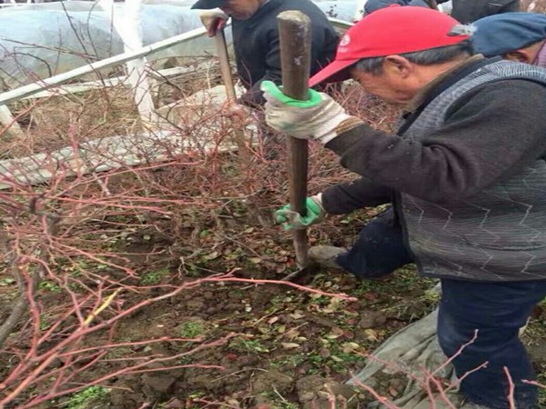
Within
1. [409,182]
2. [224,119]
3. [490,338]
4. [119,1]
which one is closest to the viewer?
[409,182]

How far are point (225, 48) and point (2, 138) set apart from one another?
7.34ft

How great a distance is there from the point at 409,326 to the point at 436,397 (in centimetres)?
44

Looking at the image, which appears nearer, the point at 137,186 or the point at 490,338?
the point at 490,338

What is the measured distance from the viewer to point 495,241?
1.75 m

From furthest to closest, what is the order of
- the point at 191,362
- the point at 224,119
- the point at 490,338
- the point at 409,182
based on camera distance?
the point at 224,119 > the point at 191,362 > the point at 490,338 > the point at 409,182

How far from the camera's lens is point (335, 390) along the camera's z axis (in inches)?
87.7

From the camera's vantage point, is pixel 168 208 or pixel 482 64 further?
pixel 168 208

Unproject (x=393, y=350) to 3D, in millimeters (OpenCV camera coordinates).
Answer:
(552, 668, 2445)

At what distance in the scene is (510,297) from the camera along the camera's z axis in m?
1.85

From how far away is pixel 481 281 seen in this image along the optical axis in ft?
6.05

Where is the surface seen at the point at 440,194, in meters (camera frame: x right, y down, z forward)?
(0.48, -0.03, 1.52)

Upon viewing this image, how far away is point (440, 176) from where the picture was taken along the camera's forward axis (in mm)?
1481

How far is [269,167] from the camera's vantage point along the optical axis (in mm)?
2832

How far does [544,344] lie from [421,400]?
774 mm

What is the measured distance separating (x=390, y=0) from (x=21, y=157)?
3171 mm

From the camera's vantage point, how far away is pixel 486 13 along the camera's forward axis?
13.9 feet

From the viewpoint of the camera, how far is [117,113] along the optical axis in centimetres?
384

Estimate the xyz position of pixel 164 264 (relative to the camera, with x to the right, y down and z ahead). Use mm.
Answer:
(-622, 346, 3059)

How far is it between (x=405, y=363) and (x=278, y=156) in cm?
128

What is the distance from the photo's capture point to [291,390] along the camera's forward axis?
7.43 ft

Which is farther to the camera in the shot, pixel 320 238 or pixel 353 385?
pixel 320 238

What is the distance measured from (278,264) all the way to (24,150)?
1795mm
